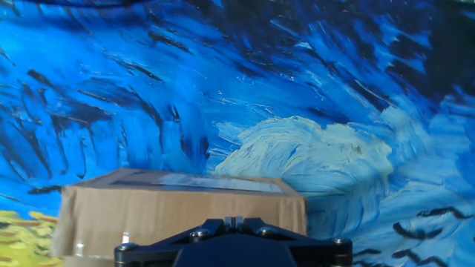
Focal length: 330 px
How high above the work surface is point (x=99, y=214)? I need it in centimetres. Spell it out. Fifteen centimetres.
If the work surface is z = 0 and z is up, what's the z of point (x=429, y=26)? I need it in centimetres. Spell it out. Zero centimetres.
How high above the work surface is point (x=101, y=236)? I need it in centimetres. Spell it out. Fifteen centimetres.
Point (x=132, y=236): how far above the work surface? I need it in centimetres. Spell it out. Fifteen centimetres.
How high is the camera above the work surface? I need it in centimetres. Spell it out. Forty-three centimetres.
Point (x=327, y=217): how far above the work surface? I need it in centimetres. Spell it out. Zero centimetres.
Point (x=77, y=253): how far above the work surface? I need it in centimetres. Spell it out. Fifteen centimetres.
